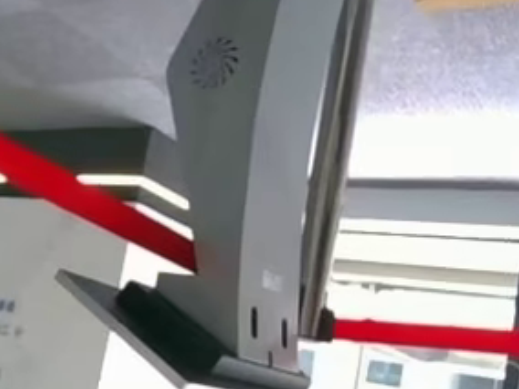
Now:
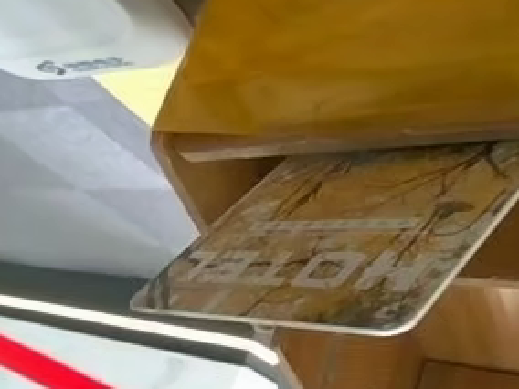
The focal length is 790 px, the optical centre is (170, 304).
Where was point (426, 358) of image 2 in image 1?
out of view
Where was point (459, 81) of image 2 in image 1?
out of view
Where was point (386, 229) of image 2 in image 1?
out of view
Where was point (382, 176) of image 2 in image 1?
out of view
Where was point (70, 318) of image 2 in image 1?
out of view
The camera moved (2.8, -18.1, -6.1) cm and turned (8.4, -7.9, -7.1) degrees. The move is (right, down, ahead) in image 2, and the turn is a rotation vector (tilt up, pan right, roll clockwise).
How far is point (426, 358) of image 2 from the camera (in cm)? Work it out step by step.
In image 1: out of view, so can't triangulate
Estimated depth ≈ 24.3 cm
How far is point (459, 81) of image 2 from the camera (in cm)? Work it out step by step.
In image 1: out of view, so can't triangulate
Estimated depth ≈ 12.1 cm
